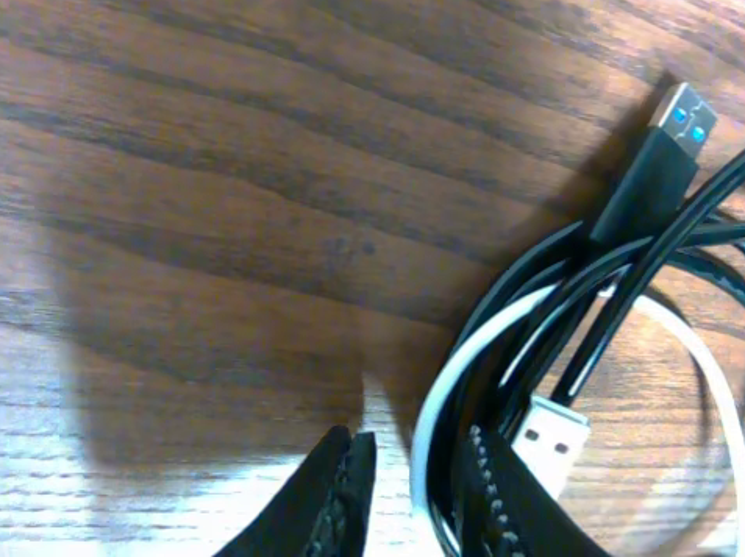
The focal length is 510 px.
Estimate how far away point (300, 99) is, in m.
0.088
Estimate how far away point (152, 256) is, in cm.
8.6
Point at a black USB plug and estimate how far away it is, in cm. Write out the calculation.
Pixel: (650, 191)
Edges: (621, 243), (700, 98)
Span in pixels = √((700 - 621)² + (243 - 98)²) = 165 px
Real span ≈ 3.5 cm
Distance = focal length · real span / span in pixels = 510 · 3.5 / 165 = 10.8 cm
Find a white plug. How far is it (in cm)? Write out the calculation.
Pixel: (553, 432)
Edges: (517, 433), (575, 459)
Span in pixels = √((575 - 517)² + (459 - 433)²) = 64 px
Real span ≈ 1.2 cm
Distance = focal length · real span / span in pixels = 510 · 1.2 / 64 = 9.6 cm
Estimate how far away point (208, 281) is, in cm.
8.9
